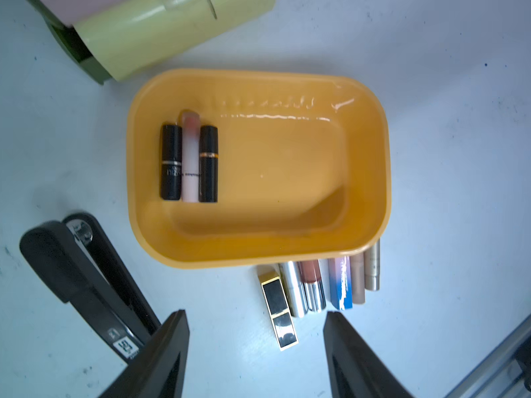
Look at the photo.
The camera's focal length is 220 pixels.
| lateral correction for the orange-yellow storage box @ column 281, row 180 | Right |
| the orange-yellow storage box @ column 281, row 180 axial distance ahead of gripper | 0.188 m |
